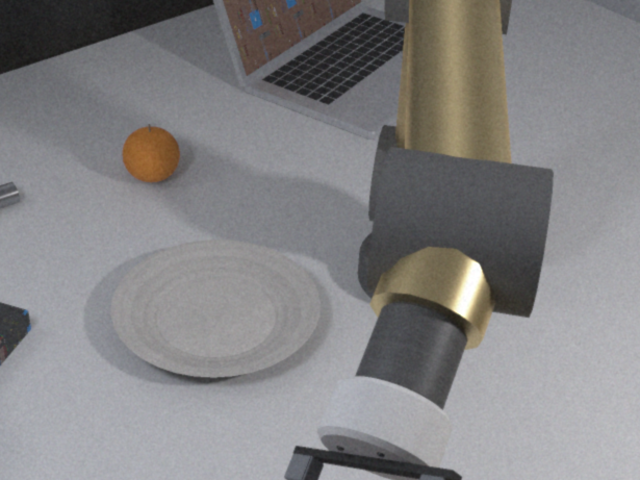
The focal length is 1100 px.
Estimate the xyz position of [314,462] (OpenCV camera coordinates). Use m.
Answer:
(-0.003, 0.143, 0.705)

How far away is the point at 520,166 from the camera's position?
2.401ft

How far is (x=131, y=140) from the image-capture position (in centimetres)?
130.2

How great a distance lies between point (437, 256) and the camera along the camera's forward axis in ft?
2.279

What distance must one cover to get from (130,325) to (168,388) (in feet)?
0.285

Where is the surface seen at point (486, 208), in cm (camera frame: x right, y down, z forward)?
(10.5, -2.0, 69.4)

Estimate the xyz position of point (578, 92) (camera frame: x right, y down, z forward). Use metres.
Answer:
(0.361, -0.207, 1.550)

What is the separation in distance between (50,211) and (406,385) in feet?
2.376

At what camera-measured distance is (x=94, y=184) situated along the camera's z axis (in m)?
1.326

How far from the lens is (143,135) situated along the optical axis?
4.267 ft

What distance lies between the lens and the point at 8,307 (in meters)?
1.104

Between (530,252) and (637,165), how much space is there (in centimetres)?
77.5

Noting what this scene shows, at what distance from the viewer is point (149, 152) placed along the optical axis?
4.236 feet

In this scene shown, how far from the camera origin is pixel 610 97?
1542 millimetres

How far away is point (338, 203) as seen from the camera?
131.5cm
